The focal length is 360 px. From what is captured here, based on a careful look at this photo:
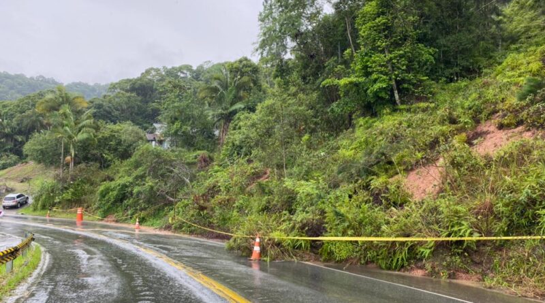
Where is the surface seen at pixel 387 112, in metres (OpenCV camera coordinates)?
(6.20, -2.08, 19.09)

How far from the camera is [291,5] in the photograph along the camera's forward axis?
23.7m

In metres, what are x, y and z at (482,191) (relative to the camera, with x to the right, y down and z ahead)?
(5.76, 1.10, 9.76)

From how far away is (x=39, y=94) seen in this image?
235ft

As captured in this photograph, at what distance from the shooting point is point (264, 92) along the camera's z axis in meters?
38.1

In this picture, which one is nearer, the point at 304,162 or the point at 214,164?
the point at 304,162

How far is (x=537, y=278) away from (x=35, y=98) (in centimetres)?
8269

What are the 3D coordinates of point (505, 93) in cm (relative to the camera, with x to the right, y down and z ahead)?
(975, -243, 1491)

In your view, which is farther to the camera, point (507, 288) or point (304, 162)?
point (304, 162)

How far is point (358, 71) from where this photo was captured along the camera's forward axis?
19.8 metres

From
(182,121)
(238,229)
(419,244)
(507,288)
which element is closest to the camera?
(507,288)

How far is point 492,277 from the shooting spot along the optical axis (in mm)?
7965

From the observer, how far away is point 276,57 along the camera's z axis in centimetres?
2644

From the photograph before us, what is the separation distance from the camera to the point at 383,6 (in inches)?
775

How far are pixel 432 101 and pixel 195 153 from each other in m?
21.3

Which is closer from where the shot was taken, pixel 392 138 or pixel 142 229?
pixel 392 138

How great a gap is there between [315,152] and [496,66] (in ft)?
35.2

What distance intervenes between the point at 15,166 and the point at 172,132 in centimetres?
4480

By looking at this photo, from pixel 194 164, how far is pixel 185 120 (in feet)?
22.6

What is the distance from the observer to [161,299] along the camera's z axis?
240 inches

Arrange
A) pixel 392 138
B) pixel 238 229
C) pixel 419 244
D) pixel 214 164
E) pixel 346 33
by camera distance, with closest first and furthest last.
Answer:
pixel 419 244 < pixel 238 229 < pixel 392 138 < pixel 346 33 < pixel 214 164

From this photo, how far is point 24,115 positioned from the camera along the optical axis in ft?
213

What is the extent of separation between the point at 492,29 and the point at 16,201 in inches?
1847
